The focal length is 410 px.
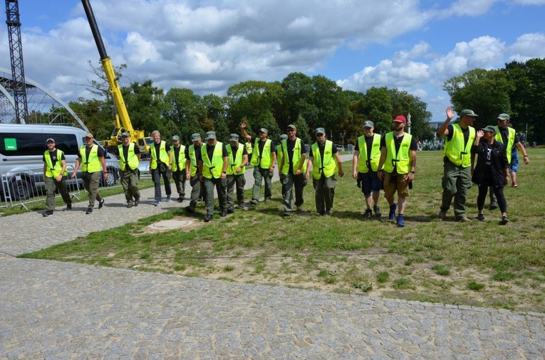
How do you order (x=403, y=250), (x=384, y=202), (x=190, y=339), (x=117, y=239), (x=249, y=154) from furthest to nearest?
(x=249, y=154) → (x=384, y=202) → (x=117, y=239) → (x=403, y=250) → (x=190, y=339)

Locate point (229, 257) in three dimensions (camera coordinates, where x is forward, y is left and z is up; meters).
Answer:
(6.18, 0.65, -1.17)

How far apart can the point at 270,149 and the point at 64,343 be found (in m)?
7.55

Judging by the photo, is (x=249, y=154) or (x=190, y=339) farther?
(x=249, y=154)

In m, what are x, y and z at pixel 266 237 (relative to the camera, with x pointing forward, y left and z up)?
(7.28, 0.10, -1.01)

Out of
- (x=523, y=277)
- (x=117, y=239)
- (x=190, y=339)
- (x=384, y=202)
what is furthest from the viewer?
(x=384, y=202)

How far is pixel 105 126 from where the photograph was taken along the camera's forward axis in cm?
4231

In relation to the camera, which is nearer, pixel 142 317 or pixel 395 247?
pixel 142 317

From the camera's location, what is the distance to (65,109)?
2176 inches

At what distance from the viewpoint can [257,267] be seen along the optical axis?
5625 mm

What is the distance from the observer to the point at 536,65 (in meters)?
64.2

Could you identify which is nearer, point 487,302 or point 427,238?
point 487,302

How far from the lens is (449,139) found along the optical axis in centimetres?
739

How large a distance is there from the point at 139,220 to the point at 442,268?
675cm

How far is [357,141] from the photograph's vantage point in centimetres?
852

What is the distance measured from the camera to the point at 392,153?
743 centimetres

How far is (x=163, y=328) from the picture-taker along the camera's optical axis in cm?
389

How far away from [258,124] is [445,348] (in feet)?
219

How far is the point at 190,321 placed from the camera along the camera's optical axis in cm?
401

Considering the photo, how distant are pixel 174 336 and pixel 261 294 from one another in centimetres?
121

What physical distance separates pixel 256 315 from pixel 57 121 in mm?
60391

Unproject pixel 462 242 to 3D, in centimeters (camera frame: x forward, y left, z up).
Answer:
(620, -287, -94)

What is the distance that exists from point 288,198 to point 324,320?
5.22 meters
